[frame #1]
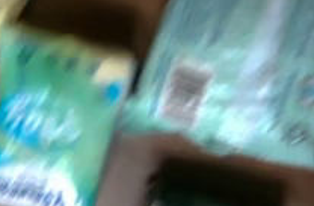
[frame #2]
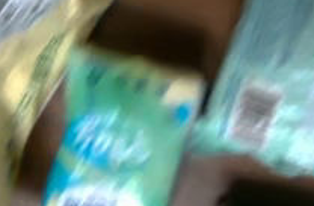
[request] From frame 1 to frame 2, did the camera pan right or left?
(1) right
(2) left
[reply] 2
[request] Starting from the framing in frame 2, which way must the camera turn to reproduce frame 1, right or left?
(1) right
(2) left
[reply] 1
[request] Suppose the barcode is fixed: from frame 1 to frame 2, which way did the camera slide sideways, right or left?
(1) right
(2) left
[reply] 2
